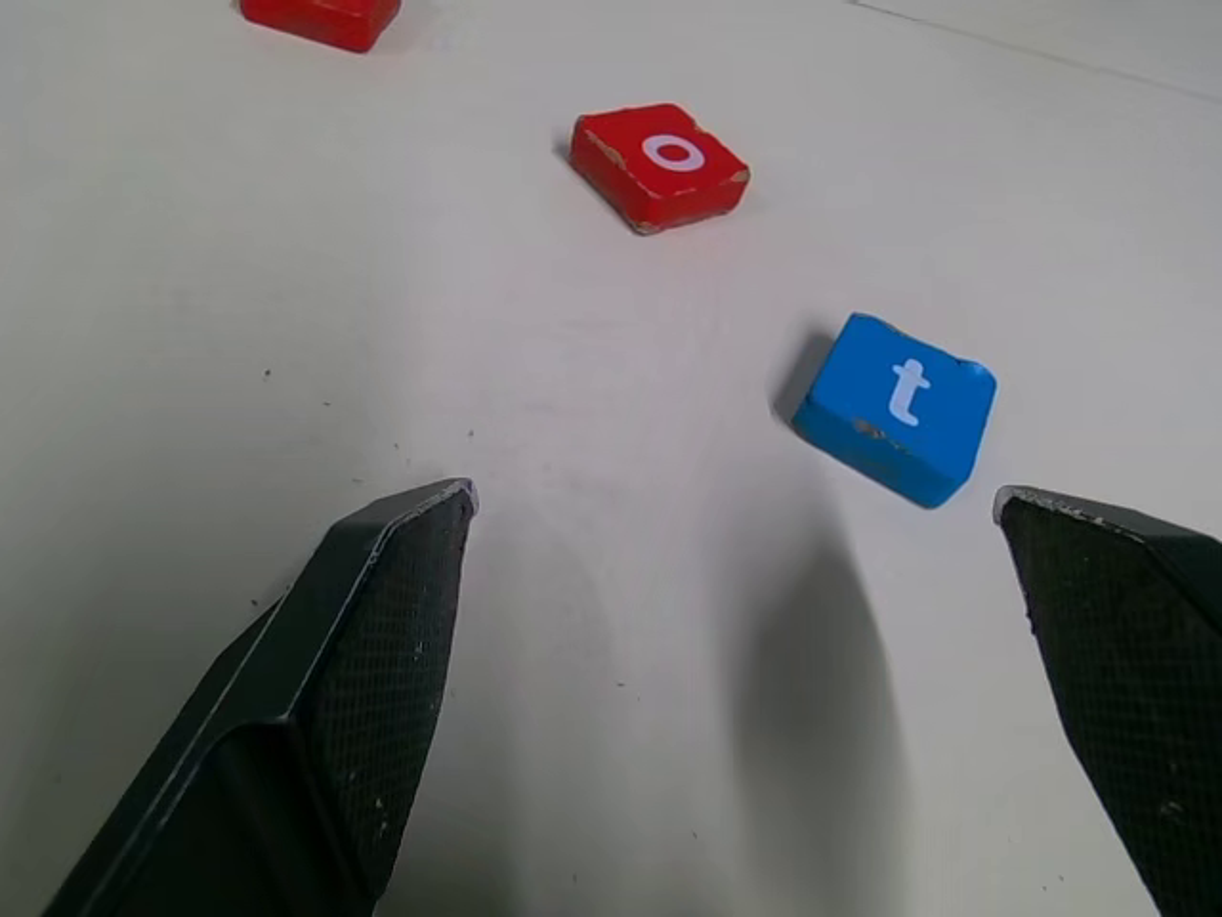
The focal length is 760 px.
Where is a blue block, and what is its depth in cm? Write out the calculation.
Location: (896, 409)
Opposite edges: (824, 365), (978, 450)
Size in pixels = √((978 - 824)² + (450 - 365)²) = 176 px
True size ≈ 3.1 cm
Depth = focal length × true size / size in pixels = 760 × 3.1 / 176 = 13.4 cm
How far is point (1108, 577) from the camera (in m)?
0.08
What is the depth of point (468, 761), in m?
0.10
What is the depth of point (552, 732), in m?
0.10
